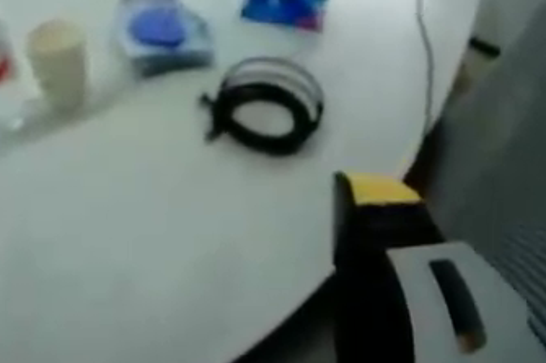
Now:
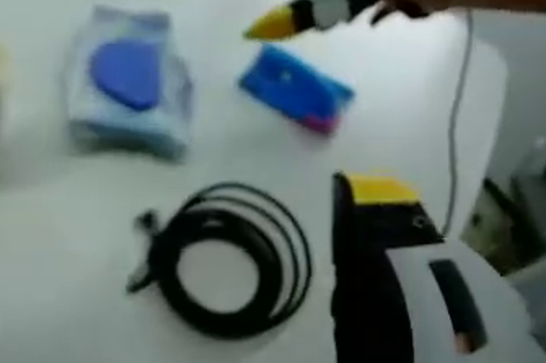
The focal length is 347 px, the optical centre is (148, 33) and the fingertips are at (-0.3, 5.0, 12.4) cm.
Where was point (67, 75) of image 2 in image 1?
[117, 40]
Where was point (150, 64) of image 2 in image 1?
[172, 18]
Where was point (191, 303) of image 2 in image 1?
[253, 135]
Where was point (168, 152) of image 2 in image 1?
[203, 61]
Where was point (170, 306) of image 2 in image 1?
[239, 141]
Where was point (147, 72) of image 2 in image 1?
[171, 23]
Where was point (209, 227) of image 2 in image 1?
[248, 93]
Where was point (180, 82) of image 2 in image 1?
[196, 23]
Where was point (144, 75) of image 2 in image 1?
[170, 25]
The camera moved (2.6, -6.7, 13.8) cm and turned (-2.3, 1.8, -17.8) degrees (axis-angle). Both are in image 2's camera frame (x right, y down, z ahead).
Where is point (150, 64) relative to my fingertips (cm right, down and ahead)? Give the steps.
Same point in image 1: (172, 18)
Lens distortion: small
Corrected for the turn = (172, 18) rotated by (2.3, -1.8, 17.8) degrees = (167, 11)
Disparity in y = 11 - 64 = -53 px
Pixels from centre = 11 - 33 = -22 px
Depth = (focal length × move down - pixels from centre × move ahead) / disparity = (347 × (-6.7) - (-22) × 13.8) / (-53) = (-2324.9 - (-303.6)) / (-53) = -2021.3 / (-53) = 38.1 cm
Right of the camera = (x - centre x) × depth / focal length = (150 - 148) × 38.1 / 347 = 0.2 cm
Down from the camera = (y - centre y) × depth / focal length = (64 - 33) × 38.1 / 347 = 3.4 cm
From the fingertips = (right, down, depth) - fingertips = (0.2, 3.4, 38.1) - (-0.3, 5.0, 12.4) = (0.5, -1.6, 25.7) cm
Between the fingers? no
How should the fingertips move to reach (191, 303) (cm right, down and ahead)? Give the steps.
Same point in image 1: (253, 135)
Lens distortion: too large to triangulate
Estimated depth ≈ 16.5 cm
Right of the camera ≈ 2.6 cm
Down from the camera ≈ 16.7 cm
From the fingertips = (right, down, depth) - fingertips = (2.6, 16.7, 16.5) - (-0.3, 5.0, 12.4) = (2.9, 11.7, 4.1) cm
Between the fingers? no
